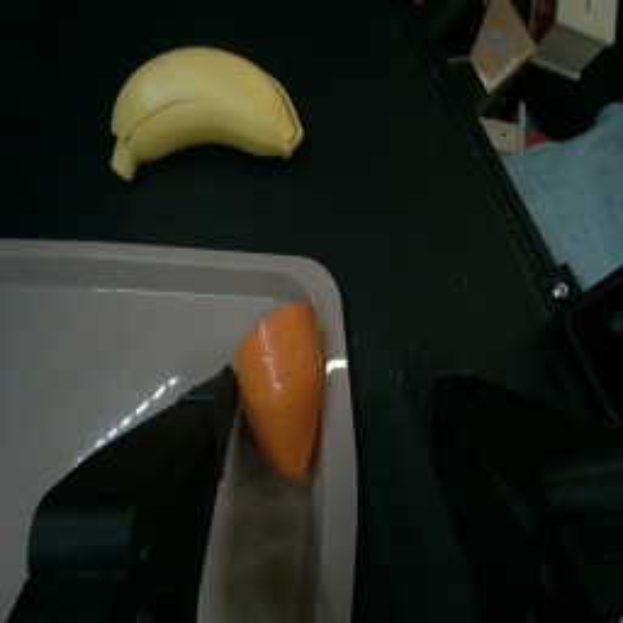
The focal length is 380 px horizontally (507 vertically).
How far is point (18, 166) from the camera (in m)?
0.206
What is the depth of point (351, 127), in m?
0.222
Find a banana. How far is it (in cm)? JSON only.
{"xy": [205, 113], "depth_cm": 18.9}
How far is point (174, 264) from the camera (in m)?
0.180
